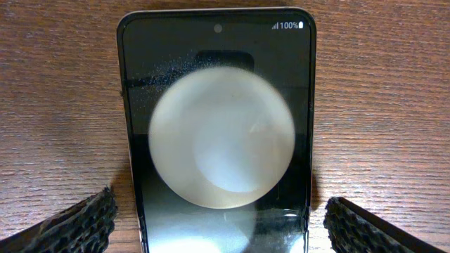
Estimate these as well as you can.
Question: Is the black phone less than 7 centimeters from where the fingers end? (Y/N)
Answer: Y.

